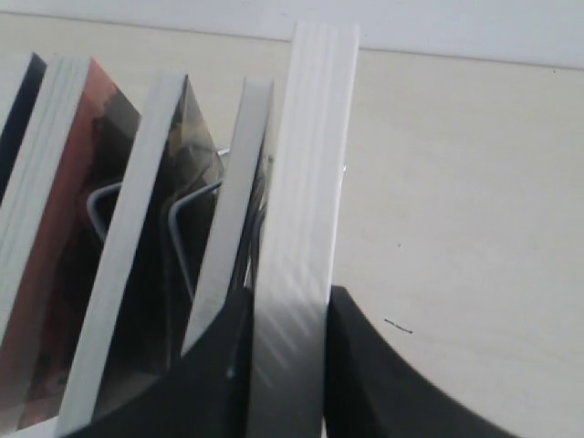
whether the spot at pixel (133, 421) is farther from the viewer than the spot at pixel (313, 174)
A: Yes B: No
B
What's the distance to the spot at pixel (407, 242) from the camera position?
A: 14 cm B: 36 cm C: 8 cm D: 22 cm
B
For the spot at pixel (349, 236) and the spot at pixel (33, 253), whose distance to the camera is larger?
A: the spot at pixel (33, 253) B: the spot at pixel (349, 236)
B
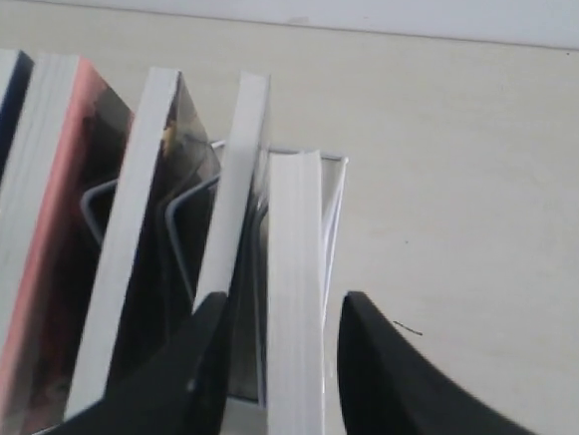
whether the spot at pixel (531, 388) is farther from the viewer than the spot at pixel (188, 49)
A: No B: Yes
A
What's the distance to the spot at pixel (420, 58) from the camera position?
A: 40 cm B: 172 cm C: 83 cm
A
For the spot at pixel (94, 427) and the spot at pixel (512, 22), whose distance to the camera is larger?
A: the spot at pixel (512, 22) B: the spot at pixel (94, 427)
A
